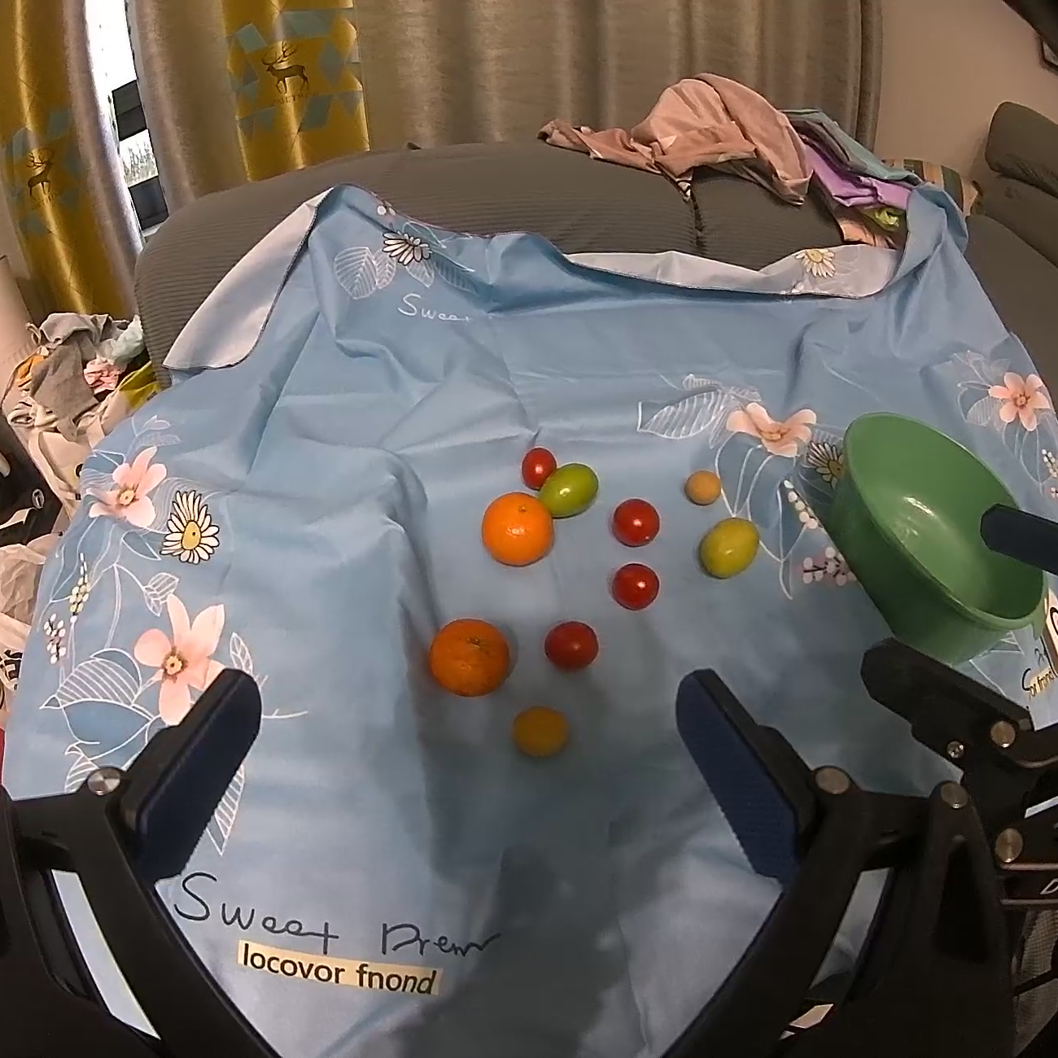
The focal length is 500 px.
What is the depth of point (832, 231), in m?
0.524
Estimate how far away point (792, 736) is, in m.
0.202
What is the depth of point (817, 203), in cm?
51.2
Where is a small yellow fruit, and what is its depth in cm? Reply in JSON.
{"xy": [538, 729], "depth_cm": 23.1}
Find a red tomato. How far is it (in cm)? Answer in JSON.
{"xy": [570, 644], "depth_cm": 25.9}
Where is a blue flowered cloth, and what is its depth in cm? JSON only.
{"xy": [393, 883], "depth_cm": 19.1}
